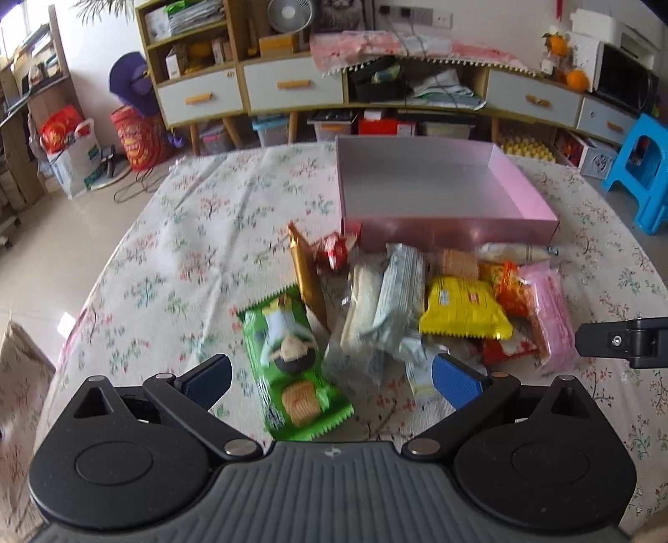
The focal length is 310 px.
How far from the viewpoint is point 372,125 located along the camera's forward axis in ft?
3.513

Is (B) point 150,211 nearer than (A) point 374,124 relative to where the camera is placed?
Yes

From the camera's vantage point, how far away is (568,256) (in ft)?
0.973

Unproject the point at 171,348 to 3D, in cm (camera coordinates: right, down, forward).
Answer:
(-14.6, 5.9, 25.4)

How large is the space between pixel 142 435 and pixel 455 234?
0.303 m

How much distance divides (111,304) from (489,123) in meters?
1.391

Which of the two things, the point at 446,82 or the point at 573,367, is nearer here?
the point at 573,367

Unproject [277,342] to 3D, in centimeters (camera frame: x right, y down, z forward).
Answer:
(-3.6, 3.9, 20.5)

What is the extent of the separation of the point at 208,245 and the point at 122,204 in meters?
1.116

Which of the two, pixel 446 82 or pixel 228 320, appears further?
pixel 446 82

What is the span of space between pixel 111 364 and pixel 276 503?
0.290 metres

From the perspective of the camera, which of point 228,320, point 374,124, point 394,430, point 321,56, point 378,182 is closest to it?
point 394,430

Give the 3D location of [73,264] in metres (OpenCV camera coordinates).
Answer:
(-1.006, -0.076, 0.900)

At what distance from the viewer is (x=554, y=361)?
0.657ft

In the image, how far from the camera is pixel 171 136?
1.179 meters

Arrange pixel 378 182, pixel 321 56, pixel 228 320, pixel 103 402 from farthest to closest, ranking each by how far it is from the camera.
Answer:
pixel 321 56 > pixel 378 182 > pixel 228 320 > pixel 103 402

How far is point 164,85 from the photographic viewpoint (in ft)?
3.028

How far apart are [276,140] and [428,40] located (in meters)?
0.739

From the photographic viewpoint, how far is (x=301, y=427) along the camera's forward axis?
183 millimetres

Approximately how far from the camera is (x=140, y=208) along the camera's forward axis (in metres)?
1.044

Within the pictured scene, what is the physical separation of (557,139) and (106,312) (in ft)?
6.005

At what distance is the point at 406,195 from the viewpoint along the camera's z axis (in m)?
0.377

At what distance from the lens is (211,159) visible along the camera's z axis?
1.600 feet
